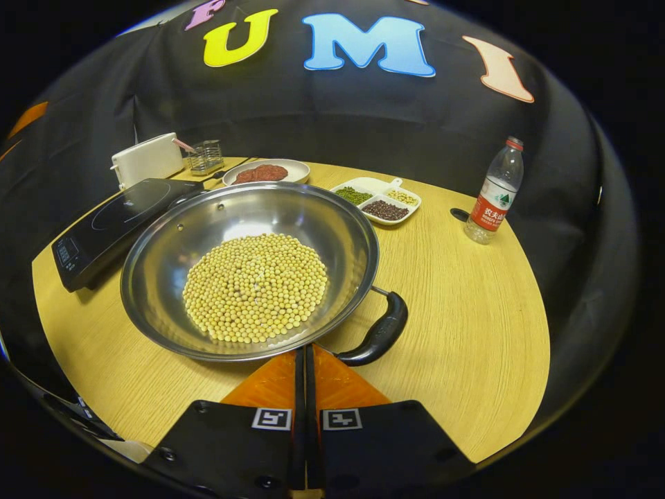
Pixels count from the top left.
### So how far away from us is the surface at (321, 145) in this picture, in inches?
23.5in.

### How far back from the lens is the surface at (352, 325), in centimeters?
22.3cm.

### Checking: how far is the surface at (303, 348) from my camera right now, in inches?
5.2in.

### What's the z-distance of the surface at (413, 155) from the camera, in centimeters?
53.3cm.

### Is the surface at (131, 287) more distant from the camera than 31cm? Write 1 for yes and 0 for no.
0

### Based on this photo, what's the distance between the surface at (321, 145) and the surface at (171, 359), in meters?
0.666m.

